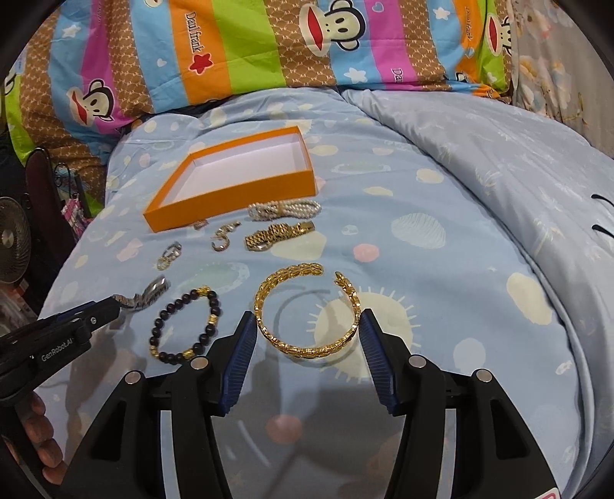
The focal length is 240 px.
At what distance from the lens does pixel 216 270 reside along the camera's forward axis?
194 millimetres

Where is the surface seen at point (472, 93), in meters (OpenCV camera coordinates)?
(0.563, -0.567, 0.521)

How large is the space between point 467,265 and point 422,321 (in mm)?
67

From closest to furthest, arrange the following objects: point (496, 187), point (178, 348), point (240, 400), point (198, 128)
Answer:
point (240, 400) < point (178, 348) < point (496, 187) < point (198, 128)

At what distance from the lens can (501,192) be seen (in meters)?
0.17

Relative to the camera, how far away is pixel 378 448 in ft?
0.29

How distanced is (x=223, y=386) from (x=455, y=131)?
41.7cm

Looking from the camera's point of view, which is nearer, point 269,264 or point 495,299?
point 495,299

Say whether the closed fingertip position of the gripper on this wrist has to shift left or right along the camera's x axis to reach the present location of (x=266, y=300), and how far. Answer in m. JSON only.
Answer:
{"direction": "left", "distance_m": 0.031}

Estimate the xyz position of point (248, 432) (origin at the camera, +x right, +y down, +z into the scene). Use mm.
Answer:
(-33, 97, 103)

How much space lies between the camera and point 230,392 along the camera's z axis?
6.9 cm

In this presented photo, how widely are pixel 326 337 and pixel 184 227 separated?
0.683 feet

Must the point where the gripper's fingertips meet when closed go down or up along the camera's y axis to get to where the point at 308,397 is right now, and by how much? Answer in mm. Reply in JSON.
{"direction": "down", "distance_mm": 41}

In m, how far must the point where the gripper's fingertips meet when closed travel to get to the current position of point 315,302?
0.03

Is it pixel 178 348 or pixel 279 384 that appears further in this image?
pixel 178 348

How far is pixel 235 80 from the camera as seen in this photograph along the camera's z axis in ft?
1.62

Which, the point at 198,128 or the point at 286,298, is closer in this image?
the point at 286,298

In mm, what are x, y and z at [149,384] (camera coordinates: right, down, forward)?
(-58, 46, 64)

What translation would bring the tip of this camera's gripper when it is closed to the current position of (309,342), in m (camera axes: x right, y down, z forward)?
(-0.001, 0.015, 0.011)

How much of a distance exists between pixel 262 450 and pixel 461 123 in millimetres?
508

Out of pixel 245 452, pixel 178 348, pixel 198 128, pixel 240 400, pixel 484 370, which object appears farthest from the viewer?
pixel 198 128

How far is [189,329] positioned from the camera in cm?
15.6

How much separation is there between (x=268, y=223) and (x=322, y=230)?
0.181ft

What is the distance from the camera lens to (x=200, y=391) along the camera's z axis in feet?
0.20

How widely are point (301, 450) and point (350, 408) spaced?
35 millimetres

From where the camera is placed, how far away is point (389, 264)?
0.562ft

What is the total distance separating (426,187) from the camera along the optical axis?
0.23 meters
